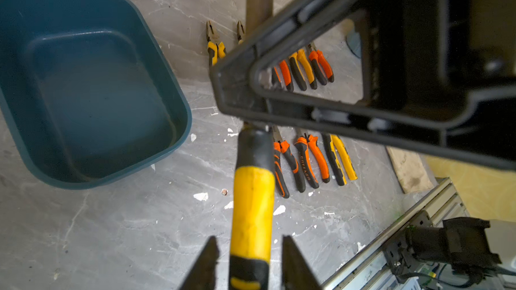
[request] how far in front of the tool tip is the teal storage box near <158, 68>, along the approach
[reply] Looks like 0.238 meters.
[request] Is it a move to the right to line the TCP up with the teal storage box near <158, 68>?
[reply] No.
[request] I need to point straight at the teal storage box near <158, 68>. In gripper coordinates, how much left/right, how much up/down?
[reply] It's 0.133 meters left and 0.044 meters up in the gripper's frame.
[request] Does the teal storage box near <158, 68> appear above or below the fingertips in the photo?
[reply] The teal storage box near <158, 68> appears above the fingertips in the photo.
